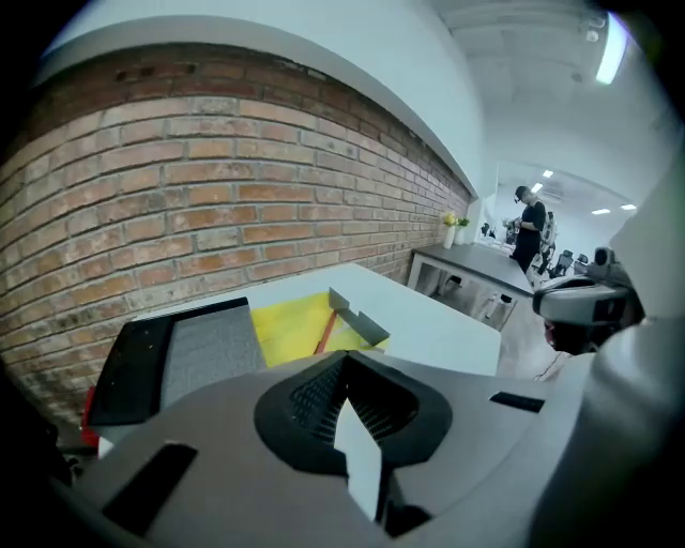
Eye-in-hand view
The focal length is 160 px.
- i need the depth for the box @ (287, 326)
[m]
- ~0.315 meters
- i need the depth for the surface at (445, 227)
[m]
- ~1.428 meters
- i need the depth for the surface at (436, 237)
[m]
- ~1.316 meters
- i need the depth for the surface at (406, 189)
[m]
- ~0.798 meters
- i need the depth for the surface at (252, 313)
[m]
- ~0.286 meters
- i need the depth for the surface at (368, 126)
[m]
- ~0.504 meters
